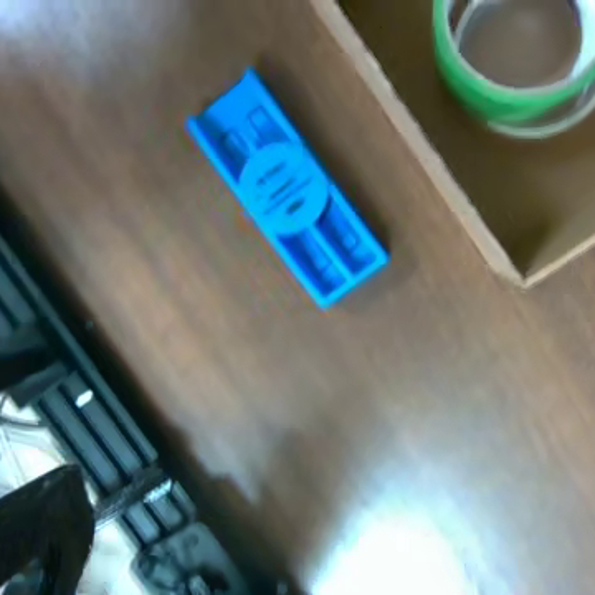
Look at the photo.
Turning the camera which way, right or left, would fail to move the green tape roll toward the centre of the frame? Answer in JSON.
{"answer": "left"}
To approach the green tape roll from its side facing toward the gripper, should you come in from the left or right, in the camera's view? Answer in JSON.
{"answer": "left"}
